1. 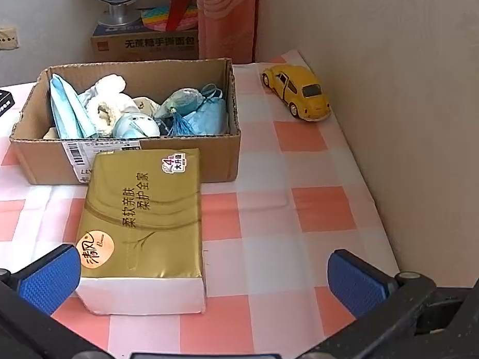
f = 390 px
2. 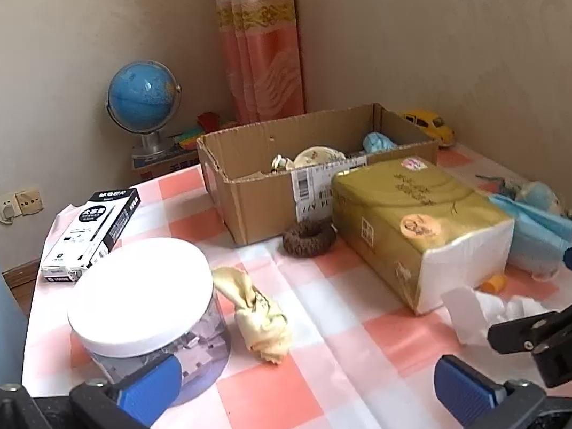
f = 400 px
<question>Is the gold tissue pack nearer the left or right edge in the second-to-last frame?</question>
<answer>left</answer>
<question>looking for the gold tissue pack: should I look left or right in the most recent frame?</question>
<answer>right</answer>
